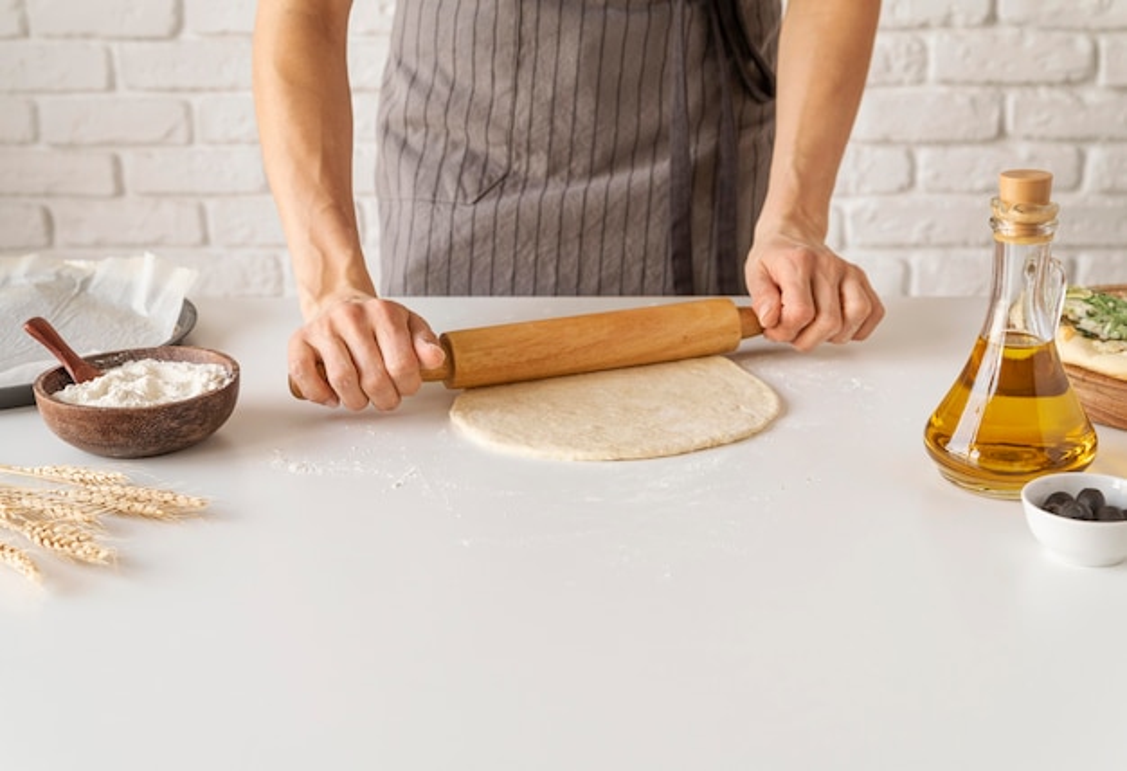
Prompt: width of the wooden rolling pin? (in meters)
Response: 0.04 m

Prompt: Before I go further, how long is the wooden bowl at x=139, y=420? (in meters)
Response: 0.12 m

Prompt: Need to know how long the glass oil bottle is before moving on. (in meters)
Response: 0.19 m

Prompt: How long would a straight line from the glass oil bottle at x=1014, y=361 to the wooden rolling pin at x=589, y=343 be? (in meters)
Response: 0.34 m

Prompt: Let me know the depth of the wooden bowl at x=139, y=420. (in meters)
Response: 1.34 m

